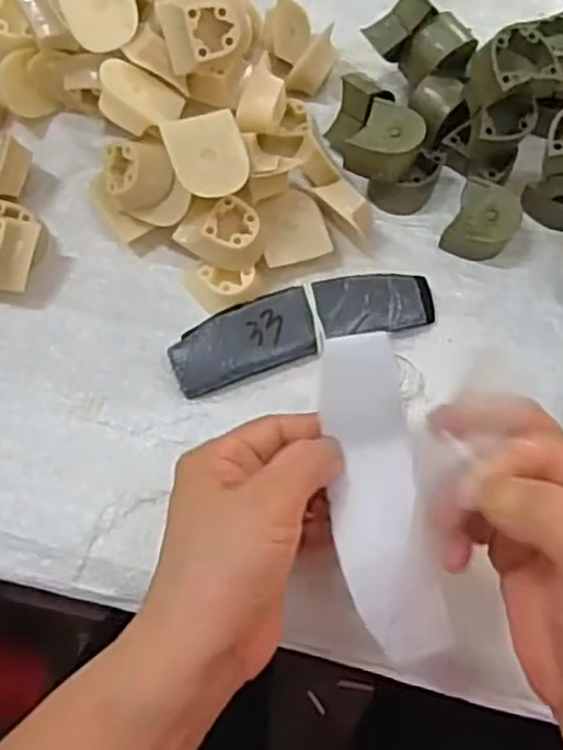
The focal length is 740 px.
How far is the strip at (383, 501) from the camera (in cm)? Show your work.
Edge pixels: (350, 336), (403, 668)
Physical size ~ 14.9 cm
Apparent size = sqrt((403 - 350)**2 + (668 - 336)**2) = 336 px
Distance = focal length * physical size / apparent size = 740 * 14.9 / 336 = 32.8 cm
